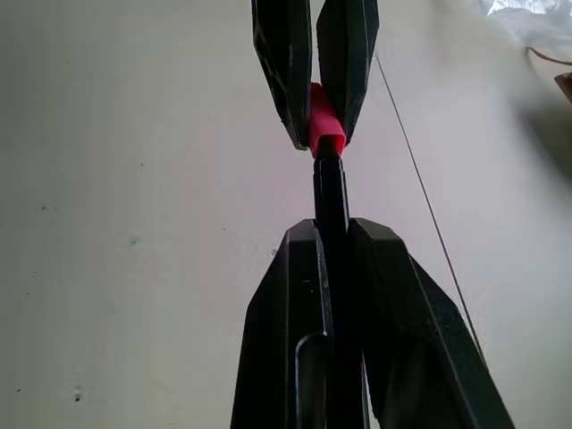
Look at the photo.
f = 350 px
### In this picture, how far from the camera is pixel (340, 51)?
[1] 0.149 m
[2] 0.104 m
2

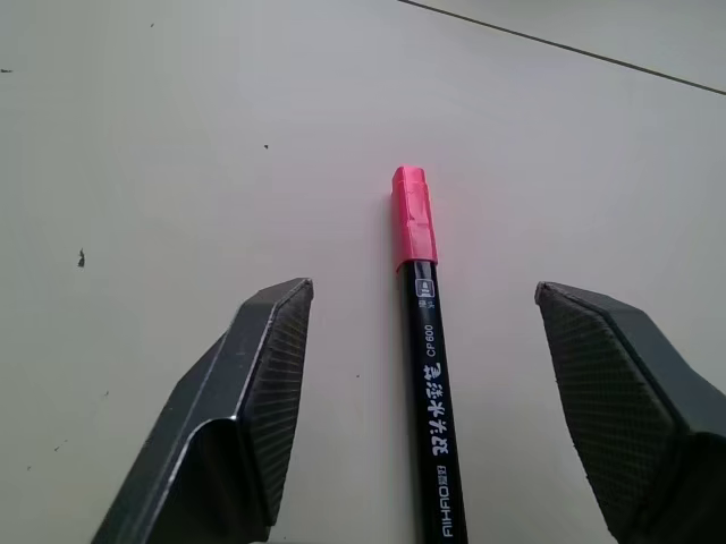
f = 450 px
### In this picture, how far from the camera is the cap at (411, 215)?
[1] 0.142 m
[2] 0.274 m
1

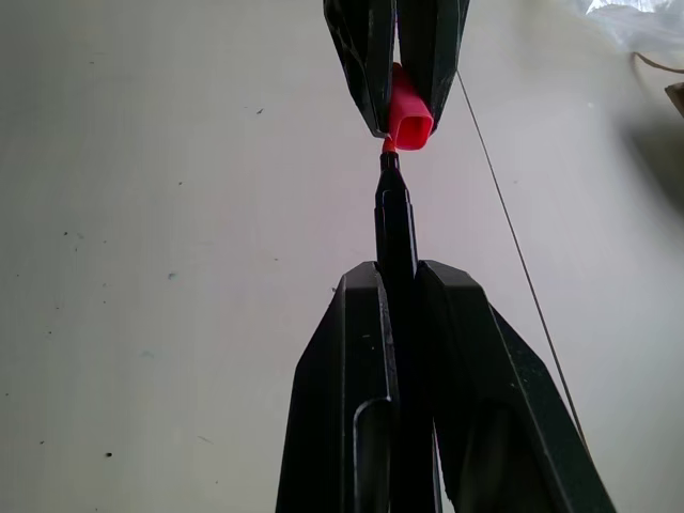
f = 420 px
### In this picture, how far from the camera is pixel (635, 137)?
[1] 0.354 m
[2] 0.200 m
1

